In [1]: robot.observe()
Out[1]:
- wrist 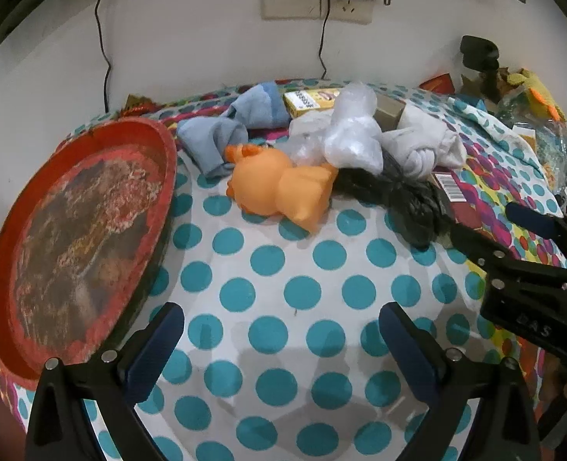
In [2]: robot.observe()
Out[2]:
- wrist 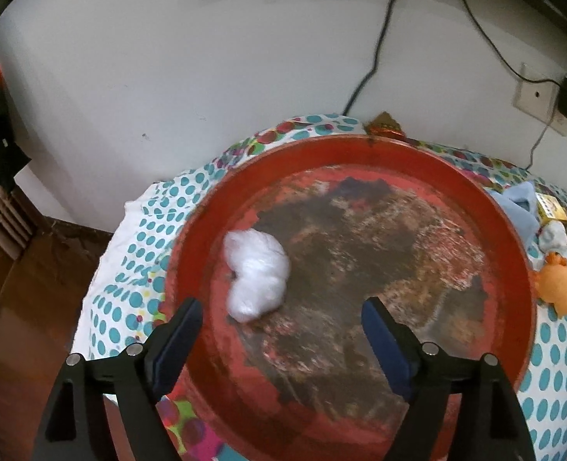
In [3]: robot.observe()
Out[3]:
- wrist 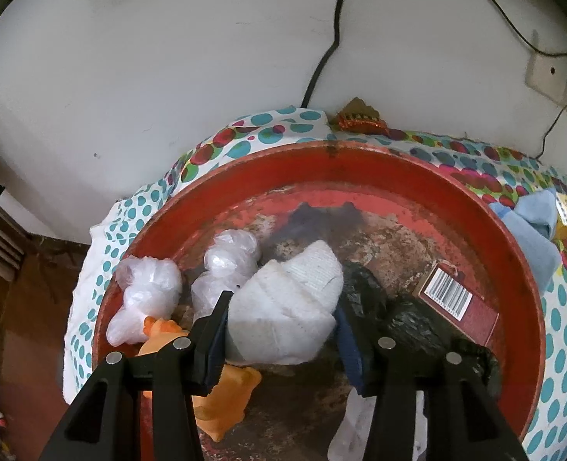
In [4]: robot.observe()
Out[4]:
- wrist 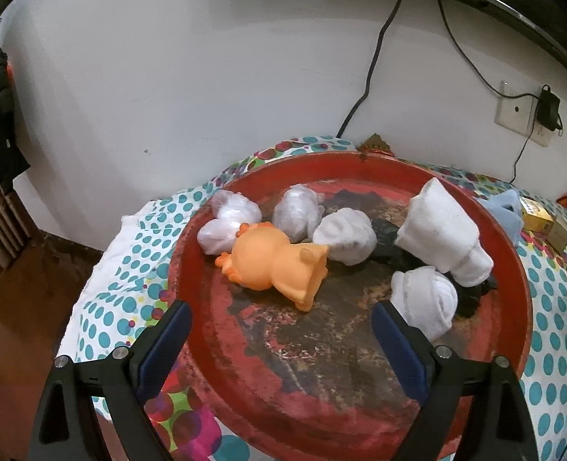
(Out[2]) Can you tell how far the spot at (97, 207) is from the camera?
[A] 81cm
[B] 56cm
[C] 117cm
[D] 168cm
A
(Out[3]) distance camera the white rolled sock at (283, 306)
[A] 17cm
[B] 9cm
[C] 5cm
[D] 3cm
B
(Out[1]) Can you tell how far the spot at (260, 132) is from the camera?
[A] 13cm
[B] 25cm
B
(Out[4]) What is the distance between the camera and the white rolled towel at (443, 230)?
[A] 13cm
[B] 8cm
A
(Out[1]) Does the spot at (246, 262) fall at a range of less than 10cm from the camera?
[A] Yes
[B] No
B
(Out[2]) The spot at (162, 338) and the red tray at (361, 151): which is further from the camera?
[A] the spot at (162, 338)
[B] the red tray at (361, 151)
B
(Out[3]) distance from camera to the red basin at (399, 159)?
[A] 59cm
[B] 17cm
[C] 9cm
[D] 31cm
B
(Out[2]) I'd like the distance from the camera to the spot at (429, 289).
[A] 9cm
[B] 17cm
B
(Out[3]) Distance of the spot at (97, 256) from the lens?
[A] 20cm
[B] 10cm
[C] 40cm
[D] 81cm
C
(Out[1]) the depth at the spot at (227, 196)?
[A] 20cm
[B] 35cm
A
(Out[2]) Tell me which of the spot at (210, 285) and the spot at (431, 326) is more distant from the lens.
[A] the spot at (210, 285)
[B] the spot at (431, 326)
A
